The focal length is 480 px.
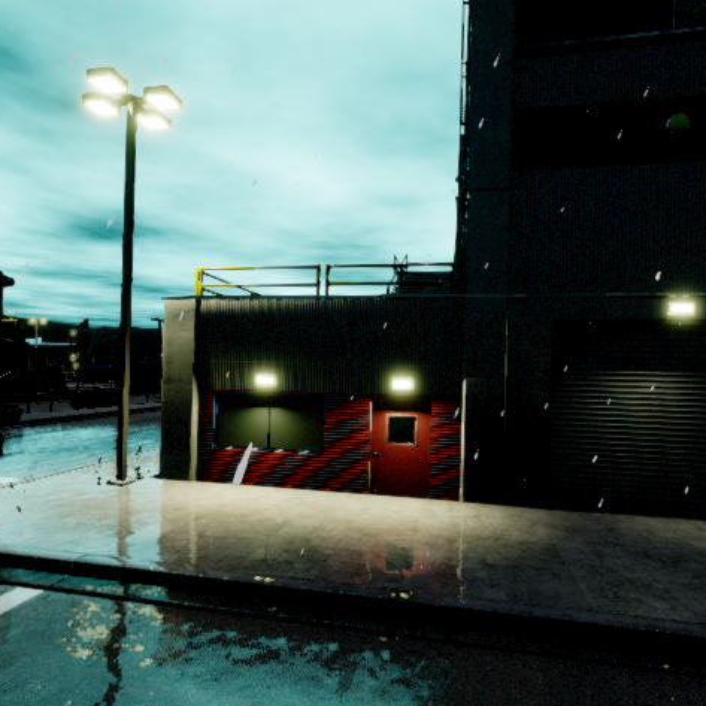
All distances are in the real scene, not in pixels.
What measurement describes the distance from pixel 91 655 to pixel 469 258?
33.2ft

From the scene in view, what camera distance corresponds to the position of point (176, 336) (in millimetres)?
12968

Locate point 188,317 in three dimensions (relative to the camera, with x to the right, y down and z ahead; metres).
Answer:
(-4.40, -0.92, 12.92)

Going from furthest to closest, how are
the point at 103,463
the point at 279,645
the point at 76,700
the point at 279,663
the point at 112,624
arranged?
the point at 103,463
the point at 112,624
the point at 279,645
the point at 279,663
the point at 76,700

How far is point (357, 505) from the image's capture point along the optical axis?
35.2 feet

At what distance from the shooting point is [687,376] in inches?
425

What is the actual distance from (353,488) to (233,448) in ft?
11.2

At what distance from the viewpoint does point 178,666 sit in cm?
516

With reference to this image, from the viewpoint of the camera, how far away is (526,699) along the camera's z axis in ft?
15.5

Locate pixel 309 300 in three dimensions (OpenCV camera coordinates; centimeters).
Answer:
(-111, -131, 1245)

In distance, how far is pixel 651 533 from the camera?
30.1ft

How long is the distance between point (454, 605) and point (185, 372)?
9.34 meters

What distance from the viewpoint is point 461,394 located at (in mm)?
11518

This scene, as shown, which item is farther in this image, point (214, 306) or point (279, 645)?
point (214, 306)

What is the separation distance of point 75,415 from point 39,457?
13.2 m

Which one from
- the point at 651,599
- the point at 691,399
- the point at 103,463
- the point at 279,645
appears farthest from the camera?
the point at 103,463

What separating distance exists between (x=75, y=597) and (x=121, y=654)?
72.5 inches

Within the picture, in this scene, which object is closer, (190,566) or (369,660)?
(369,660)

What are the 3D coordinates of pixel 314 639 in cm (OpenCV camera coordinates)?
(-47, 352, 573)

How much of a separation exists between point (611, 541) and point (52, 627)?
8994 mm

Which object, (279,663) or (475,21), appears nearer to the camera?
(279,663)

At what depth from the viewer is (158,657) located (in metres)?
5.32

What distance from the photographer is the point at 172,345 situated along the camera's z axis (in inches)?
511
